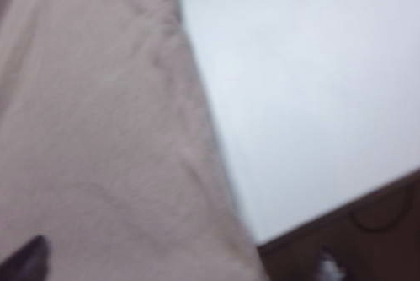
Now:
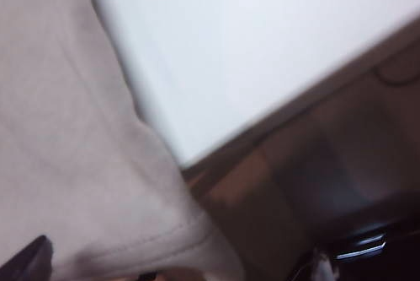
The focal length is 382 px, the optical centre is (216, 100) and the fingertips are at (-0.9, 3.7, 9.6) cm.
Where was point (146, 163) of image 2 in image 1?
[237, 238]
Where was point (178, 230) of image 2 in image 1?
out of view
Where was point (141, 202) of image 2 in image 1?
[226, 265]
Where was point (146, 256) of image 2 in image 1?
out of view
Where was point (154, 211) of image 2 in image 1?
[236, 271]
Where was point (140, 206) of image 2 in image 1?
[225, 268]
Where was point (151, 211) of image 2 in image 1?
[234, 271]
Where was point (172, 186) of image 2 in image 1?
[253, 254]
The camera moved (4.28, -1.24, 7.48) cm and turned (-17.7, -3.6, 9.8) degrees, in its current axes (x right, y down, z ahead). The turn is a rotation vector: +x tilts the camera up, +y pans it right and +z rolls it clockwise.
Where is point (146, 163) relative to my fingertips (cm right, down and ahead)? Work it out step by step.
Match in image 1: (237, 238)
Lens distortion: small
Corrected for the turn = (237, 238) rotated by (17.7, 3.6, -9.8) degrees = (272, 108)
Parallax in x = 272 - 146 = 126 px
Pixels from centre = 272 - 216 = 56 px
Depth = (focal length * move right - pixels from centre * move ahead) / parallax = (382 * 4.28 - 56 * 7.48) / 126 = (1634.96 - 418.88) / 126 = 1216.08 / 126 = 9.7 cm
Right of the camera = (x - centre x) * depth / focal length = (146 - 216) * 9.7 / 382 = -1.8 cm
Down from the camera = (y - centre y) * depth / focal length = (163 - 100) * 9.7 / 382 = 1.6 cm
Offset = (right, down, depth) - fingertips = (-1.8, 1.6, 9.7) - (-0.9, 3.7, 9.6) = (-0.9, -2.1, 0.1) cm
Is that point where the fingertips would close? maybe
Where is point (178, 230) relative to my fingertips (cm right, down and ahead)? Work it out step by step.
Match in image 1: out of view, so can't triangulate
Depth by eye: about 9.3 cm
Right of the camera = (x - centre x) * depth / focal length = (178 - 216) * 9.3 / 382 = -0.9 cm
Down from the camera = (y - centre y) * depth / focal length = (230 - 100) * 9.3 / 382 = 3.2 cm
Offset = (right, down, depth) - fingertips = (-0.9, 3.2, 9.3) - (-0.9, 3.7, 9.6) = (0.0, -0.5, -0.3) cm
Is that point where the fingertips would close? yes
